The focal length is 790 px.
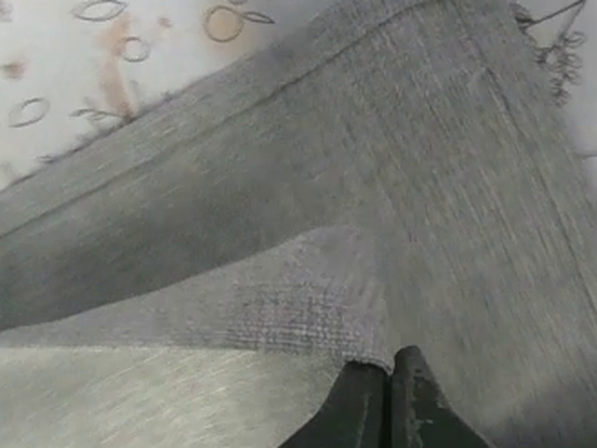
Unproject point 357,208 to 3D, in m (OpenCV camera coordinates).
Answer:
(0.015, -0.004, 0.194)

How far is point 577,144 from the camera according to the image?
0.179 m

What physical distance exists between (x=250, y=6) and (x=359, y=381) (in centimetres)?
9.9

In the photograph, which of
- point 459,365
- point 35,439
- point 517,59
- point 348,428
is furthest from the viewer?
point 35,439

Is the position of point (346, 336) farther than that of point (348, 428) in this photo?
Yes

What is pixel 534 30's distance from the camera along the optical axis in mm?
173

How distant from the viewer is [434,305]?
196 mm

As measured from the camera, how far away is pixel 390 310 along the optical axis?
198mm

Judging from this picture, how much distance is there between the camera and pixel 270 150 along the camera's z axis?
0.193 metres

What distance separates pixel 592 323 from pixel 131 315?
4.64 inches

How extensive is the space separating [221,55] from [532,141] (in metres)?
0.075

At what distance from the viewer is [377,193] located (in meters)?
0.192

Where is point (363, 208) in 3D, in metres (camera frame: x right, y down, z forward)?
(0.016, -0.004, 0.194)

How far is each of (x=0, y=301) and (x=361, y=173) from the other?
0.104 metres

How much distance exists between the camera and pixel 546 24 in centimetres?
17.2

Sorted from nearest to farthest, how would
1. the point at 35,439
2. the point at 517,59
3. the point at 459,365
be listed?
the point at 517,59, the point at 459,365, the point at 35,439

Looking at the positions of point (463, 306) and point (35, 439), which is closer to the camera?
point (463, 306)

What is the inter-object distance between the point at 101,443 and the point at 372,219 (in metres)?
0.095

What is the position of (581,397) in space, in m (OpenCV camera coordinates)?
(0.074, 0.045, 0.196)

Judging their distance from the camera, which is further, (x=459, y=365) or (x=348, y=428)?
(x=459, y=365)

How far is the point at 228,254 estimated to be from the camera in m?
0.204

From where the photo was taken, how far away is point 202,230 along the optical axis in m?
0.203
